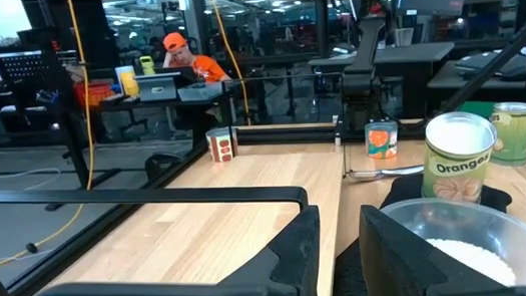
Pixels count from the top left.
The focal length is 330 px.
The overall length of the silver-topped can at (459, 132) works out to 9.7 centimeters.
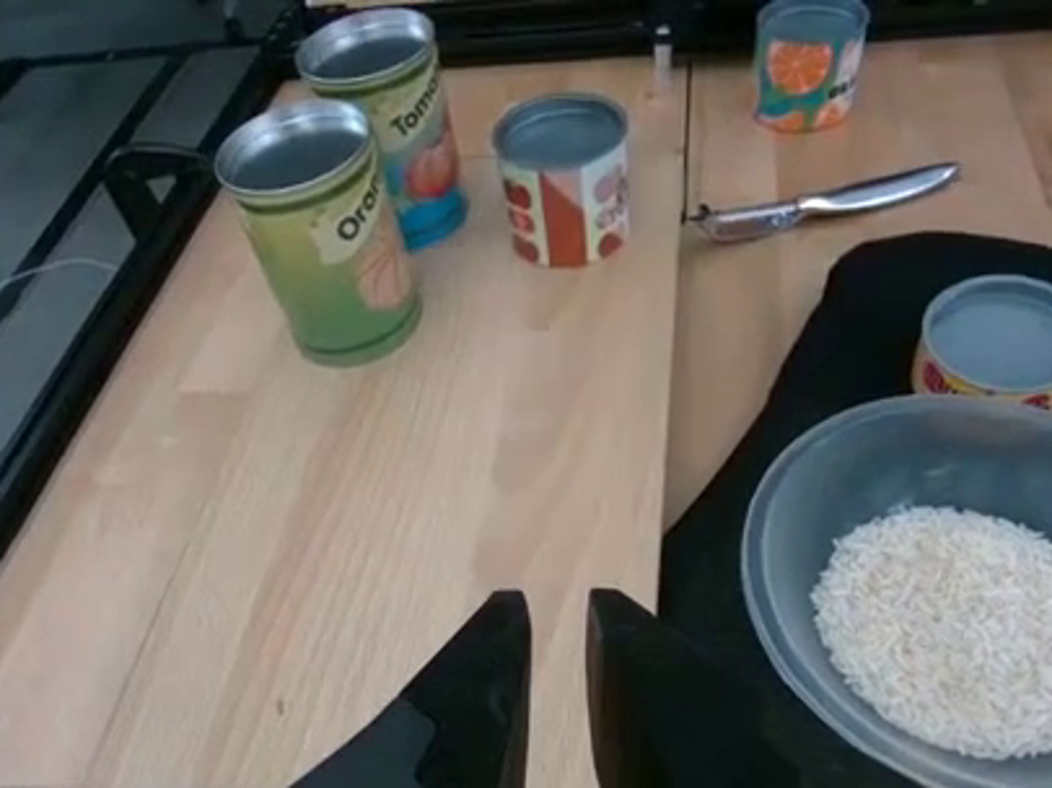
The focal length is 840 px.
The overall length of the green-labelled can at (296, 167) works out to 11.7 centimeters.
